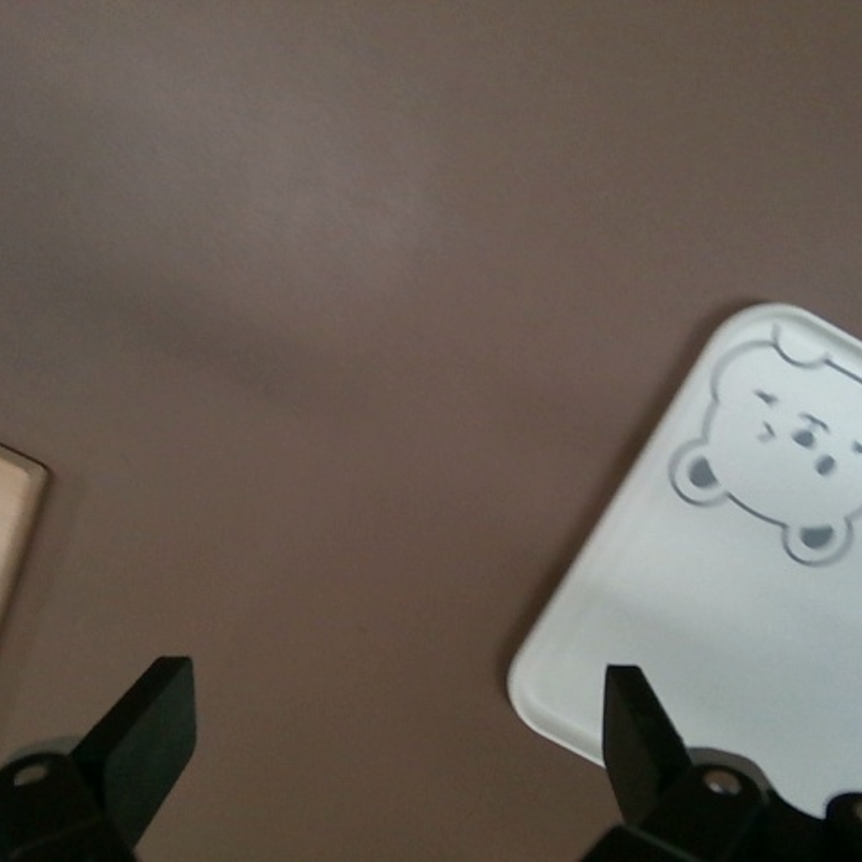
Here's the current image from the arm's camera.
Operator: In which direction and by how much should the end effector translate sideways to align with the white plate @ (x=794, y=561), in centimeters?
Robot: 19.8 centimeters right, approximately.
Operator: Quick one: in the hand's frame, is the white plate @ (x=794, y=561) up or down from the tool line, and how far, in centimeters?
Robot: Move the gripper 2.1 centimeters down.
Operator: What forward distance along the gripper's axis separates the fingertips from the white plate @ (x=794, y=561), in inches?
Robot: The white plate @ (x=794, y=561) is 8.1 inches ahead.
